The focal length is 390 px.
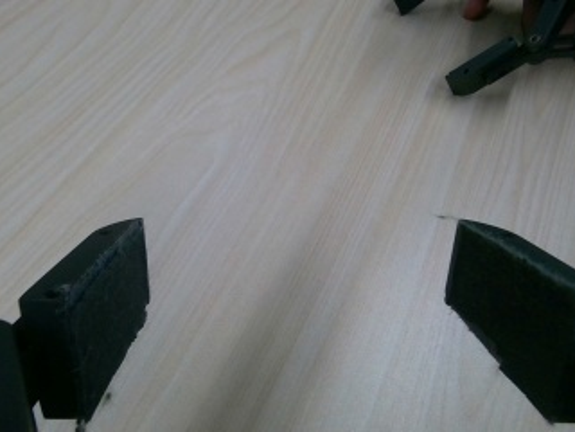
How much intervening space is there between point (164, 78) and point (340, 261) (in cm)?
15.6

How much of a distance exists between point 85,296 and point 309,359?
126 millimetres

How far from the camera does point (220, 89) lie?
9.47 inches

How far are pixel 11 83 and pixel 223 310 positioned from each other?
18.8 centimetres

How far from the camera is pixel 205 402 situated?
0.16 m

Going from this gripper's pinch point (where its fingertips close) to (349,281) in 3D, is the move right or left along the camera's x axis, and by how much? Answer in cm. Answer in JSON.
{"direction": "right", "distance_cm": 2.7}

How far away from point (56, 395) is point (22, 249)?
0.14m

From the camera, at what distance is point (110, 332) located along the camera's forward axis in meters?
0.07

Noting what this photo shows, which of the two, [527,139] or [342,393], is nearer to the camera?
[342,393]

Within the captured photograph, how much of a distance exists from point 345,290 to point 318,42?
178 mm

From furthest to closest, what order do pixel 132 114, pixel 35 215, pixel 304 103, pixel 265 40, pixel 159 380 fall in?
pixel 265 40 > pixel 304 103 > pixel 132 114 > pixel 35 215 > pixel 159 380

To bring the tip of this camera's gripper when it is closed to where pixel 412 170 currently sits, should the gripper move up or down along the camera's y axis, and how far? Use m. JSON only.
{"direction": "up", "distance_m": 0.034}

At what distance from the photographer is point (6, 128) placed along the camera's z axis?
8.15 inches

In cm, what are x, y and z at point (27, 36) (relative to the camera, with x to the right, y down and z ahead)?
(-16.9, -11.6, 24.2)

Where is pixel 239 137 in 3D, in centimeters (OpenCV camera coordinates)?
(-2.8, -4.5, 22.5)

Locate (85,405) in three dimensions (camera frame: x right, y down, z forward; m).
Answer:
(-0.035, 0.033, 0.066)

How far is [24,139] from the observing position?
0.20m

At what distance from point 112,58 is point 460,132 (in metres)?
0.23

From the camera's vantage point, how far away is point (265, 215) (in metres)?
0.20

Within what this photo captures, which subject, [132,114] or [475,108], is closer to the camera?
[132,114]

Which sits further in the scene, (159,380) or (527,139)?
(527,139)

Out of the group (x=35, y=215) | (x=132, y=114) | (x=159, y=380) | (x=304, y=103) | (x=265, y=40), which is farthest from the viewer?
(x=265, y=40)

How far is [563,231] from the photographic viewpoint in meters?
0.22

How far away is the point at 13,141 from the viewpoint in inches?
8.03

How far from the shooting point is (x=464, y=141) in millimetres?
246

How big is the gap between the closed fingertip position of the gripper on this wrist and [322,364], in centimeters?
8.3

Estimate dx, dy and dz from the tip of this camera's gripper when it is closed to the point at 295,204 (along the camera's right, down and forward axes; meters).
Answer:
(0.001, -0.014, 0.095)
